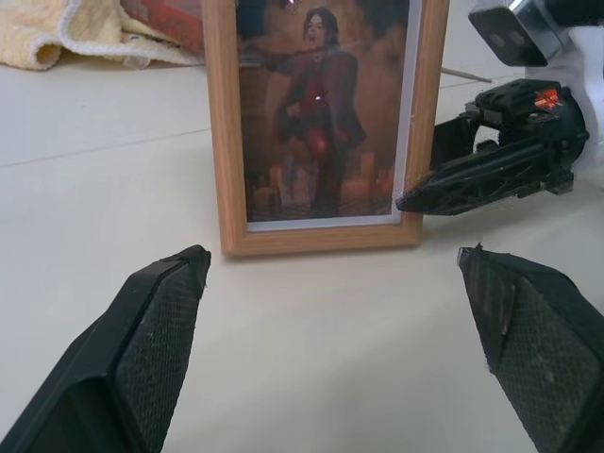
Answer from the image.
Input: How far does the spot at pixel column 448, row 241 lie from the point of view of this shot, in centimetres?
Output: Close to 22.0 centimetres.
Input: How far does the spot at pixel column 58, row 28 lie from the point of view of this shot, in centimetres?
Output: Roughly 35.6 centimetres.
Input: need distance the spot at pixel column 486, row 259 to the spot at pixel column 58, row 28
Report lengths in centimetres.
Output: The distance is about 43.6 centimetres.
